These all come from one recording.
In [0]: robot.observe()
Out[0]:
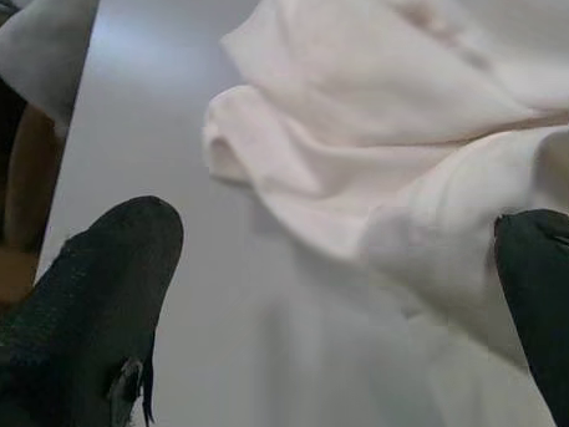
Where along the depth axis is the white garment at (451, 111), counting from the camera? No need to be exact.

roughly 12 centimetres

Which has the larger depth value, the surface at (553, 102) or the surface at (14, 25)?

the surface at (14, 25)

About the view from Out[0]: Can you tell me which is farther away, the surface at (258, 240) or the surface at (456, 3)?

the surface at (258, 240)

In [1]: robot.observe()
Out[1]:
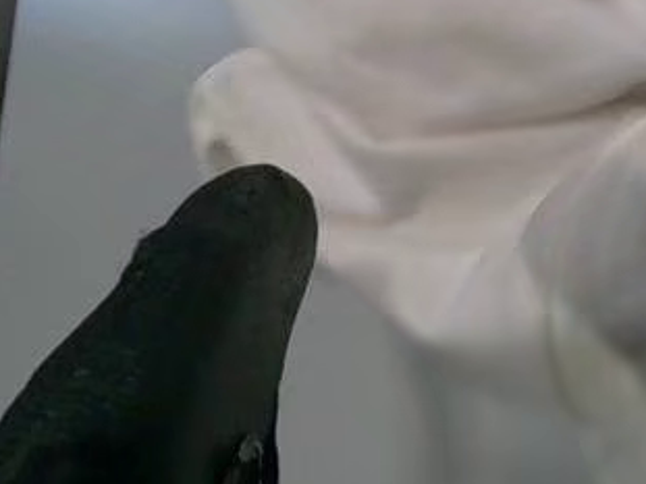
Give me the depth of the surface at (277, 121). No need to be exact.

roughly 17 centimetres

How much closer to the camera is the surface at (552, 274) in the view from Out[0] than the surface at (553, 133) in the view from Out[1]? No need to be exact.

6 centimetres

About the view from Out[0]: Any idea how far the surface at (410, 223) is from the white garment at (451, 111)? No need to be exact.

roughly 3 centimetres

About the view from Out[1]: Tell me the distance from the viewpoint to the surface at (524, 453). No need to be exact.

roughly 22 centimetres

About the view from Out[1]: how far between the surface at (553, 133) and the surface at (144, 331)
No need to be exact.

roughly 9 centimetres

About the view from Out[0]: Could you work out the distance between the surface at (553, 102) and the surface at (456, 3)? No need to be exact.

roughly 3 centimetres

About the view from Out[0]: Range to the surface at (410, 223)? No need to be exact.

roughly 12 centimetres

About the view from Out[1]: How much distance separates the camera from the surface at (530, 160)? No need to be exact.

roughly 14 centimetres

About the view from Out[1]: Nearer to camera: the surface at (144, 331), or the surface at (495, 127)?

the surface at (144, 331)

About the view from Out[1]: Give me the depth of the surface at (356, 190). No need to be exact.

roughly 16 centimetres

